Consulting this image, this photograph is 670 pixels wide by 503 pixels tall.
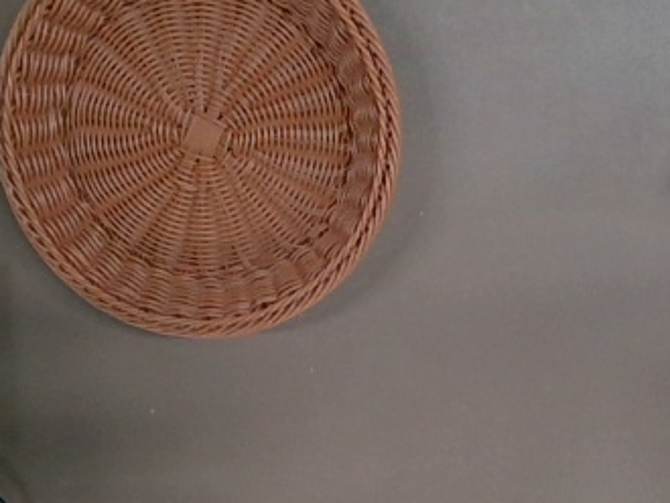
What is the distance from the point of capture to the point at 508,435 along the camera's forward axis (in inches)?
26.18

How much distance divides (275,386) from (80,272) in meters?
0.184

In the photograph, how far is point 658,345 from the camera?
2.140 ft

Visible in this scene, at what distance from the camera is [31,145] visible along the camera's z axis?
0.593m

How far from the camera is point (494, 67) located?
2.044 ft

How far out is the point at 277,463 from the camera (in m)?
0.671

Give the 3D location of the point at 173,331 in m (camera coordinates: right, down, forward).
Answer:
(-0.123, 0.062, 0.597)

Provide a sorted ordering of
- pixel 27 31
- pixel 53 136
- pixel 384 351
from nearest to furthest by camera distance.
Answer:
pixel 27 31
pixel 53 136
pixel 384 351

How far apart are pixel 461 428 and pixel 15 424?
15.18 inches

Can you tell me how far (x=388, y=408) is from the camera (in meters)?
0.663

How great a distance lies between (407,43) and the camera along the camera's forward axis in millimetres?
621

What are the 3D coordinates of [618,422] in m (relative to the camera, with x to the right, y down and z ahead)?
(0.244, 0.148, 0.662)

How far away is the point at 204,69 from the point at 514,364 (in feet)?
1.124

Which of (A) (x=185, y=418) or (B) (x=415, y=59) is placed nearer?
(B) (x=415, y=59)

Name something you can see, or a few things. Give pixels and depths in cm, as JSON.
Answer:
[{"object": "bare woven round", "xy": [195, 126], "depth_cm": 61.8}]

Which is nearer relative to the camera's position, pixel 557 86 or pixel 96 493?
pixel 557 86

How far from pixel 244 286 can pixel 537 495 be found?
1.035ft

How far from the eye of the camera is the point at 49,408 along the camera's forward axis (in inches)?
26.22
